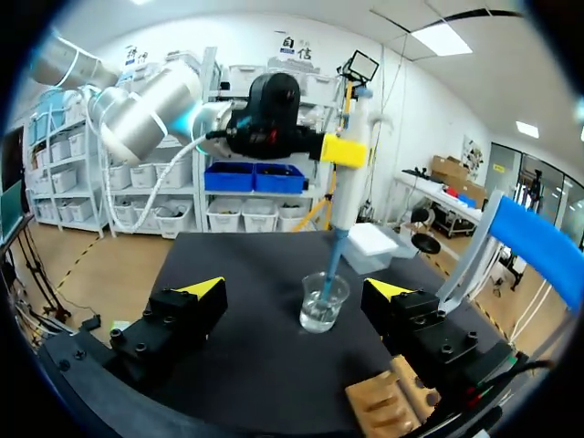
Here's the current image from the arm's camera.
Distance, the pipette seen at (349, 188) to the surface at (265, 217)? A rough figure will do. 1.5 m or so.
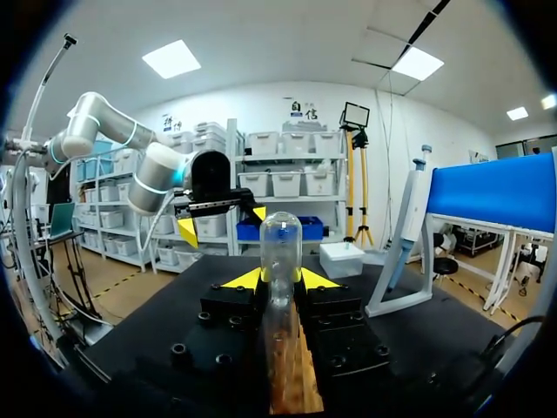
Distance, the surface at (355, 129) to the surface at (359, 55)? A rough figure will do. 1.1 m or so.
